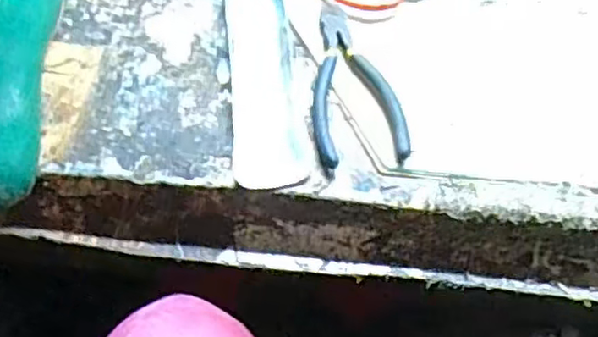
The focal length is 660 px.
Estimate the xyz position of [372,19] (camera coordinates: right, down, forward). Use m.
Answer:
(0.059, -0.120, 0.528)

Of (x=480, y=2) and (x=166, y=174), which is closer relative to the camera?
(x=166, y=174)

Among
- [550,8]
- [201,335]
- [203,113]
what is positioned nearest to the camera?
[201,335]

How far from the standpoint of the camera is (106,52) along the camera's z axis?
514 mm

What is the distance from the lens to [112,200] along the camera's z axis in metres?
0.474

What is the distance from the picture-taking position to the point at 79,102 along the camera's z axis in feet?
1.599

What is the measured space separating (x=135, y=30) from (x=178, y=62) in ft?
0.165

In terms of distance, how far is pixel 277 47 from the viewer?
509mm

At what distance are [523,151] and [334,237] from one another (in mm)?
149

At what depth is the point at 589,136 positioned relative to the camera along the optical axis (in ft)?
1.560

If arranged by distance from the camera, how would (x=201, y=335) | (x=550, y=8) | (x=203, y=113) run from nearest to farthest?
(x=201, y=335) → (x=203, y=113) → (x=550, y=8)

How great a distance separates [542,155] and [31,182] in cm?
35.5

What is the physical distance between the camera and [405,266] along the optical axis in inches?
18.94

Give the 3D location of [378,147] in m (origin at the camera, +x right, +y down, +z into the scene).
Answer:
(0.057, -0.015, 0.473)

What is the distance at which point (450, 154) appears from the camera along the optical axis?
47.0cm

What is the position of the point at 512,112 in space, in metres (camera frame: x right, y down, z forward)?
(0.157, -0.041, 0.486)

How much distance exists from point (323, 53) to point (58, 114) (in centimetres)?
20.5

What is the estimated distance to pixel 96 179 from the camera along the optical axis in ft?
1.512

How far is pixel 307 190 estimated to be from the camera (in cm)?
45.7

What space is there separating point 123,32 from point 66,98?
7.6cm

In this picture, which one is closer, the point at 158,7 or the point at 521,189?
the point at 521,189

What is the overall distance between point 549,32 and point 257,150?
25.8 cm
